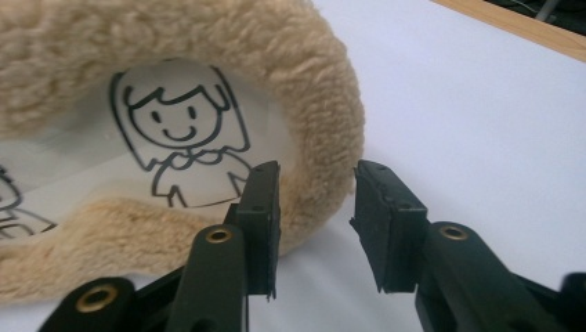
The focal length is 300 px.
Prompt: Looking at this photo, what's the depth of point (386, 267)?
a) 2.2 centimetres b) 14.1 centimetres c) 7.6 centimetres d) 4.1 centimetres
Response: c

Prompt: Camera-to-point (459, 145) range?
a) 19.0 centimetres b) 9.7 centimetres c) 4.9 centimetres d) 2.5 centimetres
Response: a

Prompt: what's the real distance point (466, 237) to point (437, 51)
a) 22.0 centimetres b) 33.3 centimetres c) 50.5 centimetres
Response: a

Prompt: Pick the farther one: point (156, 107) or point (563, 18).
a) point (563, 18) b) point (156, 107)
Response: a

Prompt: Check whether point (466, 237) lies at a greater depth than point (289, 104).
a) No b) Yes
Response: a

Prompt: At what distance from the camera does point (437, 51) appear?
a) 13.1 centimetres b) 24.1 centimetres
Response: b

